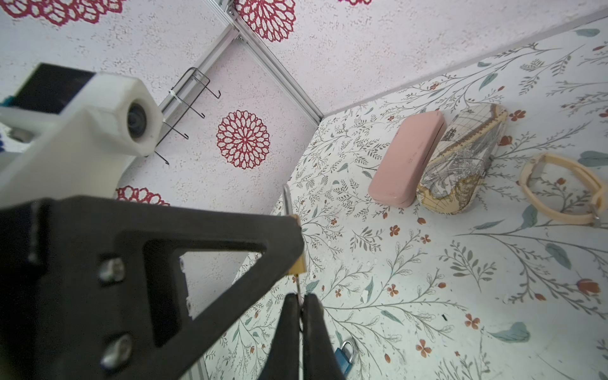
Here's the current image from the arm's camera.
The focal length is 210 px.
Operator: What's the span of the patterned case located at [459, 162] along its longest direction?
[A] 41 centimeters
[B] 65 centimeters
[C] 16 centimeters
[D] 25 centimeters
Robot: [C] 16 centimeters
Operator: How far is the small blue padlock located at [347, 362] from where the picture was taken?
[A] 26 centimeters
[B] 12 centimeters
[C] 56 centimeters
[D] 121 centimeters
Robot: [A] 26 centimeters
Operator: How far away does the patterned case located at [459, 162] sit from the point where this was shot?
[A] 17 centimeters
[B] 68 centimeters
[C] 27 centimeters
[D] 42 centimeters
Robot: [C] 27 centimeters
